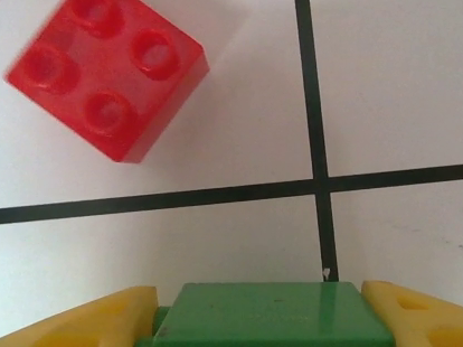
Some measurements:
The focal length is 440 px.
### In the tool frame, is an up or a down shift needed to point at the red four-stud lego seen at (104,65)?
up

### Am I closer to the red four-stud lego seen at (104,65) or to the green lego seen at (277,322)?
green lego

